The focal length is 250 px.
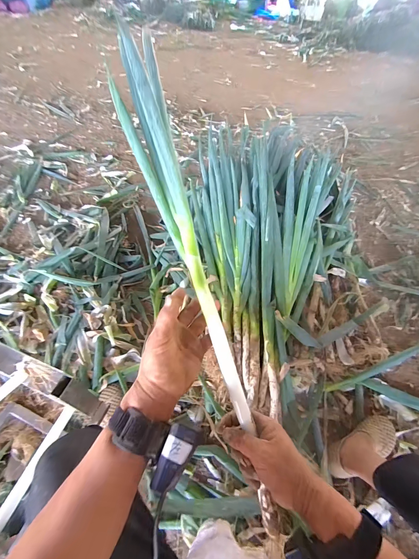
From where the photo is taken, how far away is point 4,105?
6.427ft

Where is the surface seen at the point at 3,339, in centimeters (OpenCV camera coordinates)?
(-70.2, 20.5, 86.5)

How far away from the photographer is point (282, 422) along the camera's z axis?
2.450 feet

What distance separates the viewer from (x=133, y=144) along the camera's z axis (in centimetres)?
40.5

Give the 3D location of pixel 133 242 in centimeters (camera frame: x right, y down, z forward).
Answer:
(-36.5, -17.8, 121.7)

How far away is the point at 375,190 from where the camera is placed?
160.1 centimetres

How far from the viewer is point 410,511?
0.47m

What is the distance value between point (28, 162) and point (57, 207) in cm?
51.8

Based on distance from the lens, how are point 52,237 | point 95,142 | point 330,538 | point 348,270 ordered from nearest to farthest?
point 330,538 < point 348,270 < point 52,237 < point 95,142

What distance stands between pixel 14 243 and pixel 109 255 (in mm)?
485

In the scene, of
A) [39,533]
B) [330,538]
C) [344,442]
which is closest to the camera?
[39,533]

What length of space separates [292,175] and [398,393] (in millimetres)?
830

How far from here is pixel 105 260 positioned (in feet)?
3.57

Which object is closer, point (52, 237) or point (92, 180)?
point (52, 237)

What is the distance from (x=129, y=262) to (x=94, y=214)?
386 mm

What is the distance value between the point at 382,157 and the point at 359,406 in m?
1.96

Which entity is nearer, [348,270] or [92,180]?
[348,270]

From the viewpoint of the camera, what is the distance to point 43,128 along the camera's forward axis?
1853mm

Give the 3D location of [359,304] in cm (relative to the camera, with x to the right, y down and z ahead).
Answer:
(56.4, 9.6, 95.7)

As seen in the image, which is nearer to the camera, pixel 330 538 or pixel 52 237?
pixel 330 538

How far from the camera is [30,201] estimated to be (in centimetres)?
138.2

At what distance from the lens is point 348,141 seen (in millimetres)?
2142

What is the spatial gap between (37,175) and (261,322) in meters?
1.57
